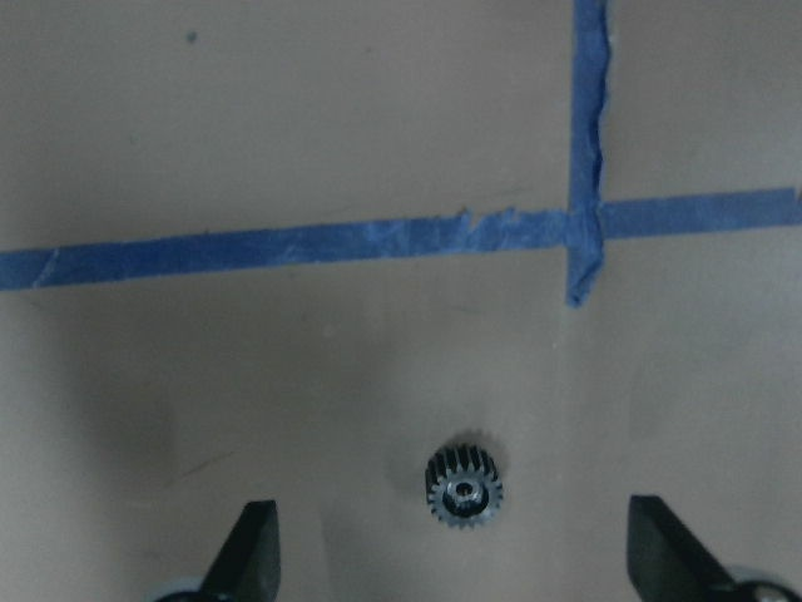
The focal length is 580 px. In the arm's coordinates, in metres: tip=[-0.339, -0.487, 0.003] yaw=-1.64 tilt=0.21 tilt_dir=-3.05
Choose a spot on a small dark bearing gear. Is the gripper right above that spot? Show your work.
Small dark bearing gear: pixel (465, 491)
Going straight down, the gripper lands at: (447, 497)
Error right in the image ≈ 0.006 m
Error up in the image ≈ -0.001 m
Image right, in the arm's axes = (cos(yaw), sin(yaw)) = (cos(-1.64), sin(-1.64)) = (-0.069, -0.998)
Image up, in the arm's axes = (-sin(yaw), cos(yaw)) = (0.998, -0.069)
Move = error right * image right + error up * image up = 0.006 * (-0.069, -0.998) + (-0.001) * (0.998, -0.069) = (-0.001, -0.006) m
Target = tip + move = (-0.339, -0.487) + (-0.001, -0.006) = (-0.340, -0.493) m
Distance to move = sqrt((-0.001)^2 + (-0.006)^2) = 0.006 m
Lined up (within 0.02 m)? 0.006 < 0.02, so yes
